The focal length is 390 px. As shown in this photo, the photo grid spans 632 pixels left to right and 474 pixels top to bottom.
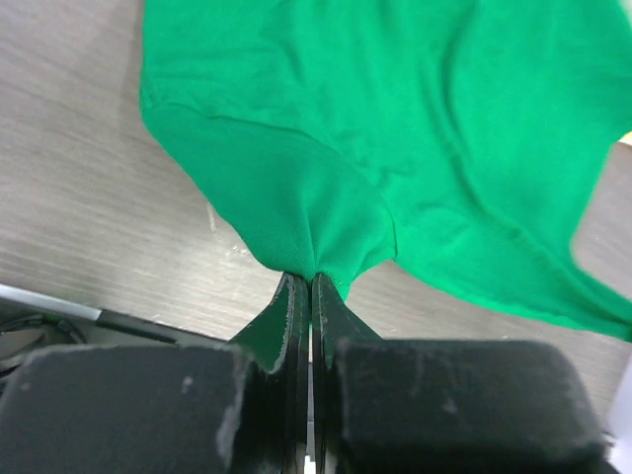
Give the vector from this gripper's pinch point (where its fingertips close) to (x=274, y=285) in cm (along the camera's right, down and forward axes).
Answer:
(-3.7, 2.6, 21.6)

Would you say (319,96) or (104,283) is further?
(319,96)

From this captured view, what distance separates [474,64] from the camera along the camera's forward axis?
404 millimetres

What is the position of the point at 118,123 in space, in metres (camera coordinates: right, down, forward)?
(-0.149, -0.087, 0.290)

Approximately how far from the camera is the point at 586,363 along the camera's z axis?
611 millimetres

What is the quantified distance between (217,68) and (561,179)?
17.86 inches

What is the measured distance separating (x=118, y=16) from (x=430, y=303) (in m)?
0.402

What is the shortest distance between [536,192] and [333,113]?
305mm

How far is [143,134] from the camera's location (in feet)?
0.979

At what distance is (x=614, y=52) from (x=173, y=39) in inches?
19.35

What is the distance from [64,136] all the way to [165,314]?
156 millimetres

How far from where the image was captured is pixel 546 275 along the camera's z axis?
0.467m

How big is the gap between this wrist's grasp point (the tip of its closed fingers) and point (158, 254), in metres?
0.210

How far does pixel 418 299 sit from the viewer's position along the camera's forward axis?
44.2 cm

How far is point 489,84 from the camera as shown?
424 mm

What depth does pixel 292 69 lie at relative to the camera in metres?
0.325

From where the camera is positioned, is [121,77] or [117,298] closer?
[121,77]

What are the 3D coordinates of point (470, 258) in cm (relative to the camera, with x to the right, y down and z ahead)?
(17.5, 2.2, 44.2)

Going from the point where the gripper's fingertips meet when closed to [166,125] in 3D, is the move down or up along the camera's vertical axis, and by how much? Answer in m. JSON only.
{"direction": "up", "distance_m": 0.104}

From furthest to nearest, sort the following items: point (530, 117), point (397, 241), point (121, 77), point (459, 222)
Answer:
point (530, 117) > point (459, 222) > point (397, 241) > point (121, 77)

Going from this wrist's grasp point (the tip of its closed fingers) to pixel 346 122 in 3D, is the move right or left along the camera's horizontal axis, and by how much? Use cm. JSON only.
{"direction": "right", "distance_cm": 3.0}

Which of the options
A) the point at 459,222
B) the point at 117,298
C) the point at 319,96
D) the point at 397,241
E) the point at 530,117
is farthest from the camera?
the point at 530,117

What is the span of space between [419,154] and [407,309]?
171 mm

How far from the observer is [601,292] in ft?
1.516

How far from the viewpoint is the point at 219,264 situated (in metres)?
0.340

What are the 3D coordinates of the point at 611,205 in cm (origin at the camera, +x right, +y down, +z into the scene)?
(43.6, -4.9, 56.7)

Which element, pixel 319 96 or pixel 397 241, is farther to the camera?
pixel 397 241
